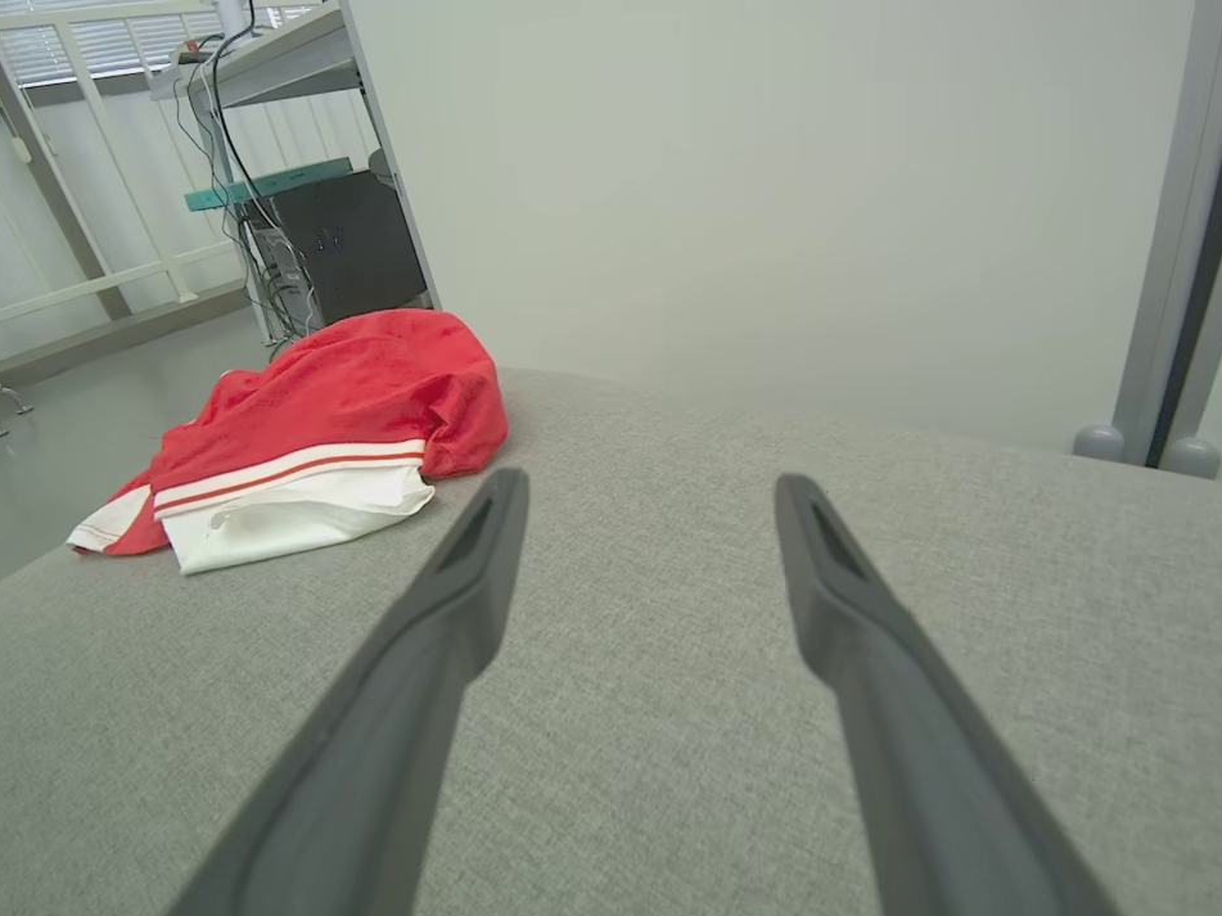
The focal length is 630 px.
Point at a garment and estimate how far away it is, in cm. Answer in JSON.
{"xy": [287, 473], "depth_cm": 37.2}
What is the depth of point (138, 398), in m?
1.93
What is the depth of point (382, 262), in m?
2.16
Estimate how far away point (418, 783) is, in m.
0.06
